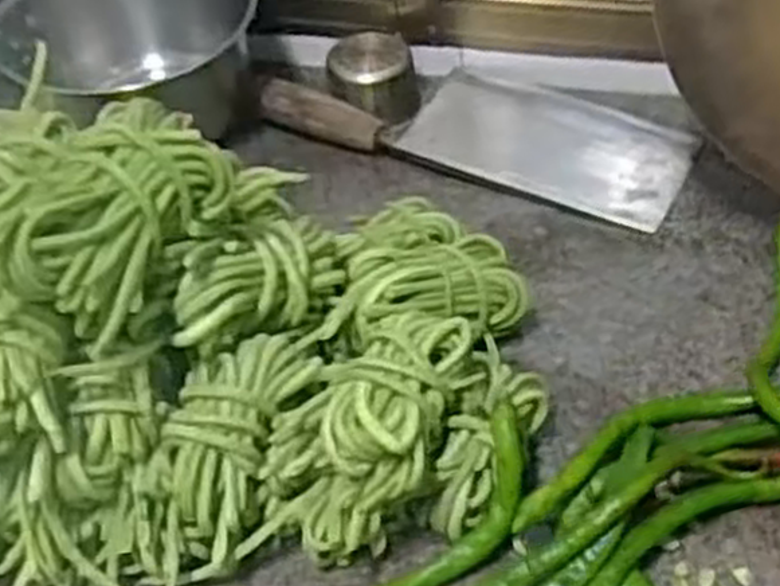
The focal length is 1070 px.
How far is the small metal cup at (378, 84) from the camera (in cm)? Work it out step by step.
Endpoints: (326, 77), (417, 77)
Physical span ≈ 6.5 cm
Span in pixels = 417 - 326 = 91 px
Depth = focal length * physical span / span in pixels = 1070 * 6.5 / 91 = 76.4 cm
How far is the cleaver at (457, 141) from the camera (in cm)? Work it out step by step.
Endpoints: (264, 80), (674, 196)
Physical span ≈ 30.2 cm
Span in pixels = sqrt((674 - 264)^2 + (196 - 80)^2) = 426 px
Depth = focal length * physical span / span in pixels = 1070 * 30.2 / 426 = 75.9 cm
